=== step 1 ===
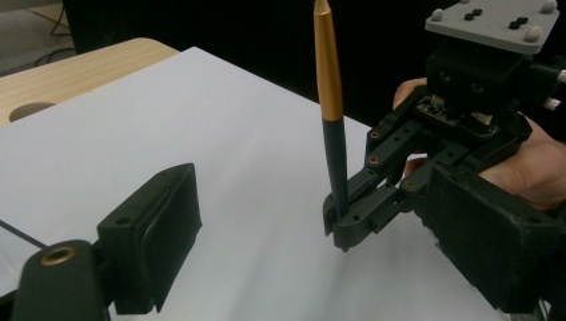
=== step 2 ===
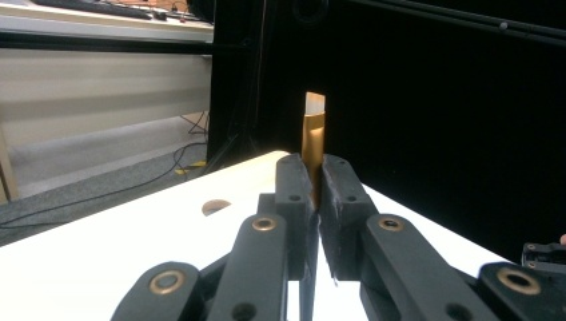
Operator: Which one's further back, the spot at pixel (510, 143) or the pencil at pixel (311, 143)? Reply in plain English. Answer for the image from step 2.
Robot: Looks like the spot at pixel (510, 143).
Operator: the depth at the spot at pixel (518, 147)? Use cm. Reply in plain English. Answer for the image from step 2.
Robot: Estimated at 94.5cm.
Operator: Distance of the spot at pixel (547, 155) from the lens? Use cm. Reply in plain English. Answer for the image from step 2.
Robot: I'd estimate 90.9cm.
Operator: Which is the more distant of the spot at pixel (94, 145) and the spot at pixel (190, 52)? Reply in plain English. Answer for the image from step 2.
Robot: My answer is the spot at pixel (94, 145).
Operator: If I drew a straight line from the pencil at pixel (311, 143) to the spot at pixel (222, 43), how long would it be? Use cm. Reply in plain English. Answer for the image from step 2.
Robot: I get 126.9cm.
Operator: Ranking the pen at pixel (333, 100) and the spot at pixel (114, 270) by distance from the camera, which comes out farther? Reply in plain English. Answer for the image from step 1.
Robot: The pen at pixel (333, 100), it's more distant.
